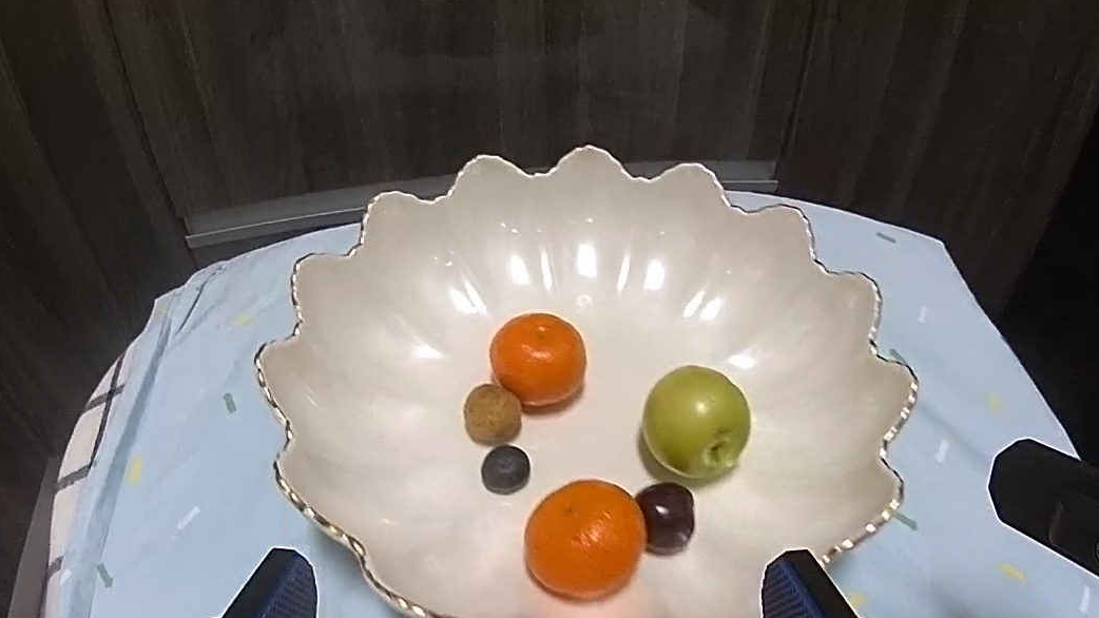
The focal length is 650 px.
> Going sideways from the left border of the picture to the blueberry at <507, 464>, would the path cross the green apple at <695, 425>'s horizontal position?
no
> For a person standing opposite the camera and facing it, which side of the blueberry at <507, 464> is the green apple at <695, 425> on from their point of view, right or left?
left
